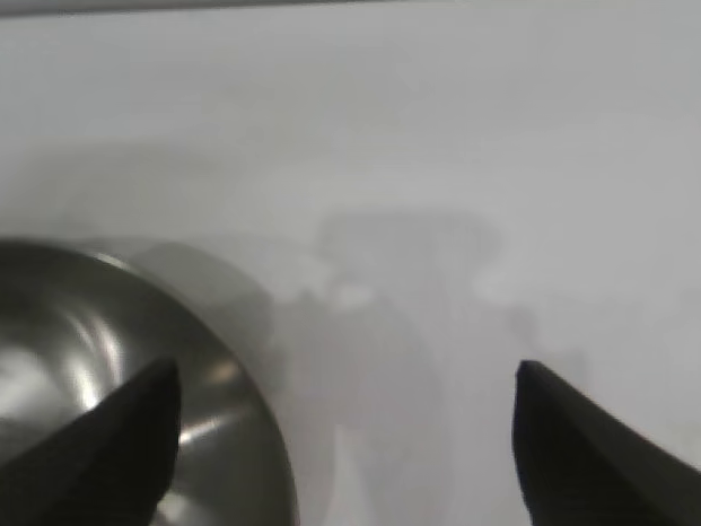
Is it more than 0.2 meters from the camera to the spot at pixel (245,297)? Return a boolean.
True
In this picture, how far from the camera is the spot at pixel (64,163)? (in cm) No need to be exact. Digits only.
31
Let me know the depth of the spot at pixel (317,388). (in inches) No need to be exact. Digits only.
12
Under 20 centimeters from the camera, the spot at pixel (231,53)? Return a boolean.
False
